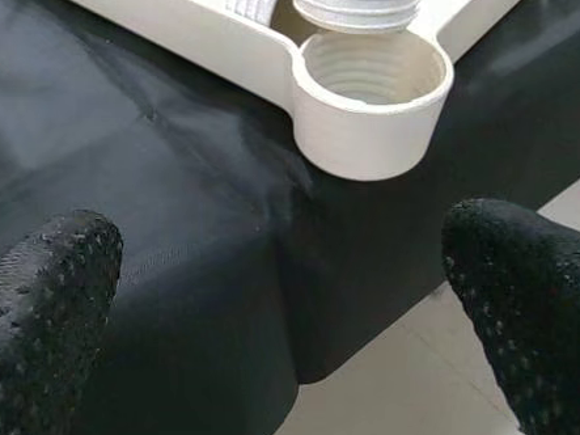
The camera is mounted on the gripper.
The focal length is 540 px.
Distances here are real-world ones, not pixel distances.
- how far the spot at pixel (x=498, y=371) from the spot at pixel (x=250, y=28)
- Approximately 17 centimeters.
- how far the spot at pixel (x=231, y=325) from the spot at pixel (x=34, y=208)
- Approximately 9 centimeters.
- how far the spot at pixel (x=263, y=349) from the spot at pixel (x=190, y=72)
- Approximately 13 centimeters.
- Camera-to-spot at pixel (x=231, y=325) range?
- Approximately 20 centimeters.
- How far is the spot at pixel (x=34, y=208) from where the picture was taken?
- Approximately 20 centimeters.
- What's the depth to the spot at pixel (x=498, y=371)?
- Approximately 9 centimeters.
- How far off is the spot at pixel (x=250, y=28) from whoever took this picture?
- Approximately 22 centimeters.
